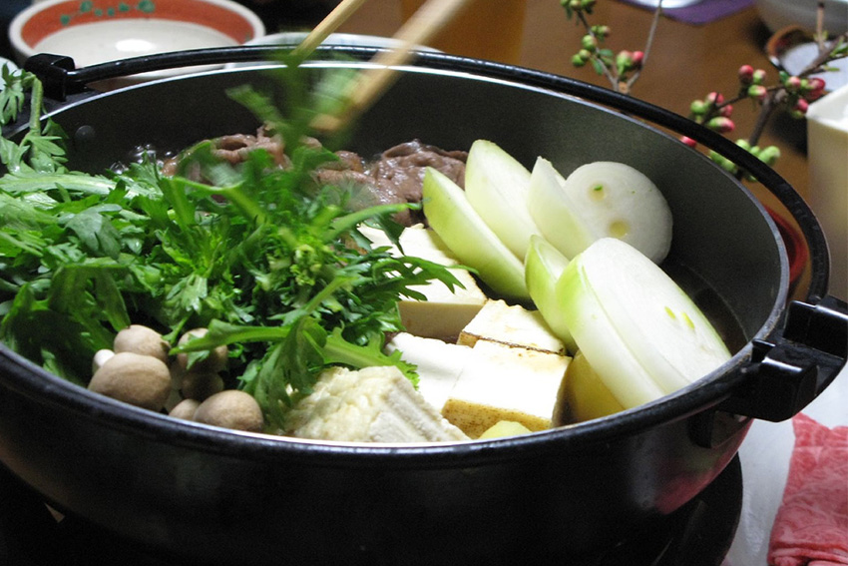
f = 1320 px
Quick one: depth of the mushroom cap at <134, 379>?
about 39.0 centimetres
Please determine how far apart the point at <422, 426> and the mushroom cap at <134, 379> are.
about 9.2 centimetres
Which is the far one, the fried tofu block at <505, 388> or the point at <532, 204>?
the point at <532, 204>
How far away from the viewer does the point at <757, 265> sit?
about 51.2 centimetres
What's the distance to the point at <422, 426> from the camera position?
about 42.1 centimetres
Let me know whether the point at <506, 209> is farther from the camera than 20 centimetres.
yes
